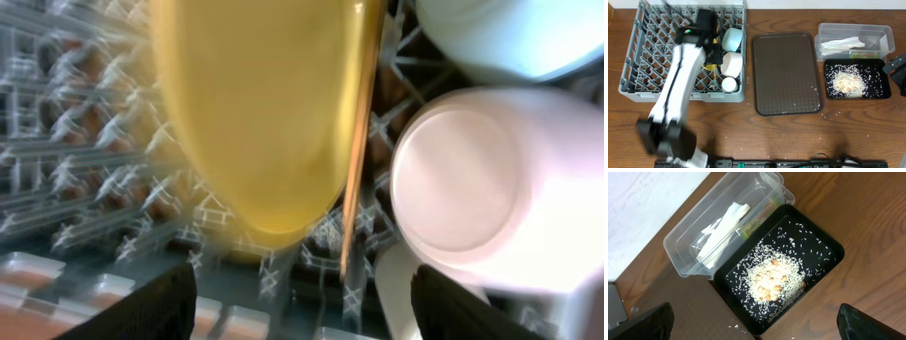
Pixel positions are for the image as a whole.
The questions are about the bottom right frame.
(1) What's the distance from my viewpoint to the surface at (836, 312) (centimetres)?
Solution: 35.2 centimetres.
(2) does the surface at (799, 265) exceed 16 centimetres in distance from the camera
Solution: Yes.
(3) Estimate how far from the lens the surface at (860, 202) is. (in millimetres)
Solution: 379 millimetres.
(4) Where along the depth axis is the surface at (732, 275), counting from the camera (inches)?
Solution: 17.6 inches.
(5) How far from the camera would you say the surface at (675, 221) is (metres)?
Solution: 0.563 metres.
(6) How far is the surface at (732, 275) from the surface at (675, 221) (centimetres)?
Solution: 29.9 centimetres.
